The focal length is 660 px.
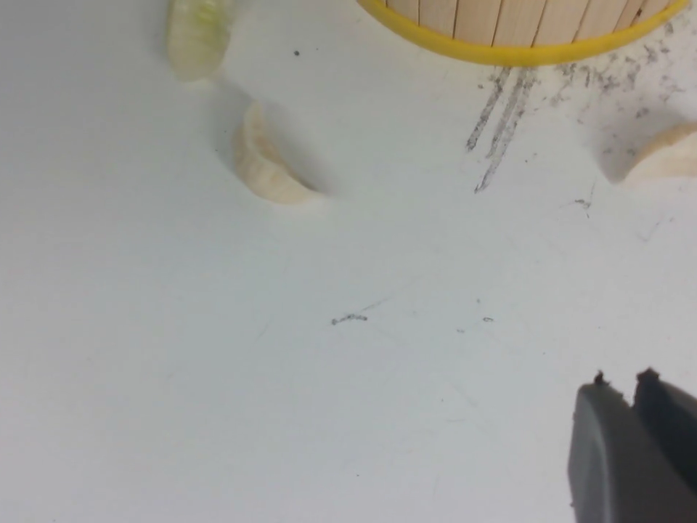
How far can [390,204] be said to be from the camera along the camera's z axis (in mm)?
315

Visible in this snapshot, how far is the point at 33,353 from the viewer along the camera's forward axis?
0.313 m

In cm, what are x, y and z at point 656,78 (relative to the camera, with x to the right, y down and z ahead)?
(14.9, -8.8, 31.8)

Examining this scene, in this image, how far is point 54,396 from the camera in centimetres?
30.7

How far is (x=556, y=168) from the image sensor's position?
0.312 meters

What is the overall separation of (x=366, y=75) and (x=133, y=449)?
0.686ft

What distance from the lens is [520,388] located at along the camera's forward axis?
29.0 centimetres

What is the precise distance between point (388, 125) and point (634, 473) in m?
0.259

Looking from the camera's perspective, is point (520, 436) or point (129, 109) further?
point (129, 109)

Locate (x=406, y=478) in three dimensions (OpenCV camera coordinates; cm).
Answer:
(2.5, 9.4, 28.5)

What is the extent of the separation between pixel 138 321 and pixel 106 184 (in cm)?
7.2

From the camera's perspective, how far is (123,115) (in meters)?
0.339

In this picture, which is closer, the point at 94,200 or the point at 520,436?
the point at 520,436

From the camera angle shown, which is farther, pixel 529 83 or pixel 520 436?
pixel 529 83

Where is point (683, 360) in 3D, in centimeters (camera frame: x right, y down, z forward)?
(14.7, 4.3, 28.6)

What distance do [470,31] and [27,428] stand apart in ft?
0.900

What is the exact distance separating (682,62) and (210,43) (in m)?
0.230

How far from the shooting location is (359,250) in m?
0.311

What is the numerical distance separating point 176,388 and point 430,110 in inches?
7.08

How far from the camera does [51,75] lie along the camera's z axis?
348mm

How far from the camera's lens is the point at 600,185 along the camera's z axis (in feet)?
1.011
